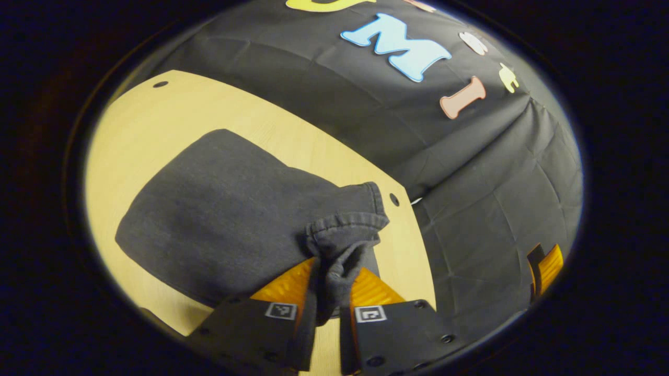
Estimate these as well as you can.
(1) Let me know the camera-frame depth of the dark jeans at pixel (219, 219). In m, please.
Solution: 0.111
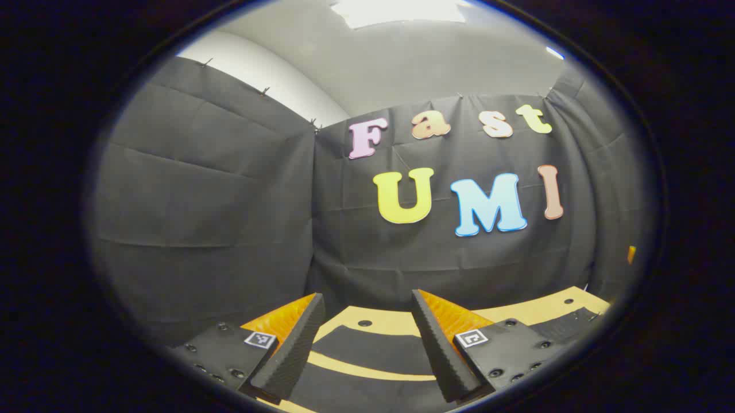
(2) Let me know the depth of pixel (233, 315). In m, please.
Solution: 0.651
